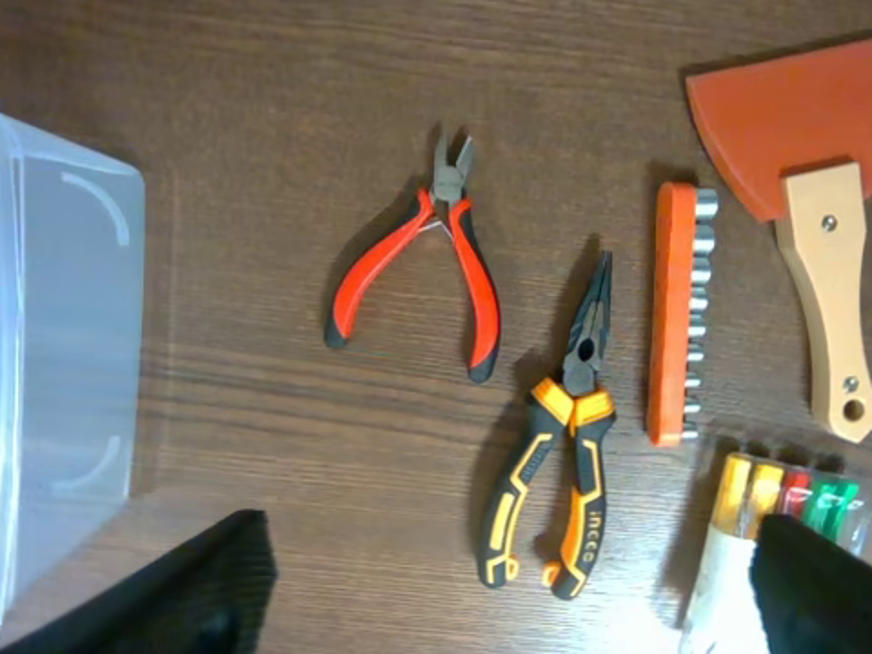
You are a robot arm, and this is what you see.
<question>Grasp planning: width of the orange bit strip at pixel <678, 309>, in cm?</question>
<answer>2.5 cm.</answer>
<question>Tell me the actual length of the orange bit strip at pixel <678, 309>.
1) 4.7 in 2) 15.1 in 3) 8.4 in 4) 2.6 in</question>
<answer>1</answer>
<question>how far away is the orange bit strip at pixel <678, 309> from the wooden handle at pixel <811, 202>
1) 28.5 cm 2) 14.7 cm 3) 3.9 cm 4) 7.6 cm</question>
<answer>4</answer>
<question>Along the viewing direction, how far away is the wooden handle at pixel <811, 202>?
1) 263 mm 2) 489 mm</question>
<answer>1</answer>
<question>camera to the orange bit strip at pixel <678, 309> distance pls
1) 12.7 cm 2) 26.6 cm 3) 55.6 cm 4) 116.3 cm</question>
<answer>2</answer>
